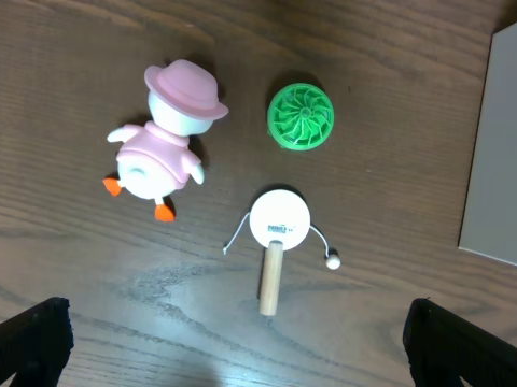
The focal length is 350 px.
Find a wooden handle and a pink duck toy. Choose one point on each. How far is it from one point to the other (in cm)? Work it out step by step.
Wooden handle: at (275, 252), depth ≈ 28.4 cm
Pink duck toy: at (157, 161), depth ≈ 24.6 cm
Gap in the image plane ≈ 11.1 cm
Depth gap = 28.4 − 24.6 = 3.8 cm
Straight-line distance = √(gap in the image plane² + depth gap²) = √(11.1² + 3.8²) = 11.7 cm
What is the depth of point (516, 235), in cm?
24.1
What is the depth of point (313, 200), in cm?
29.8
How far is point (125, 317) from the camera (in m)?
0.297
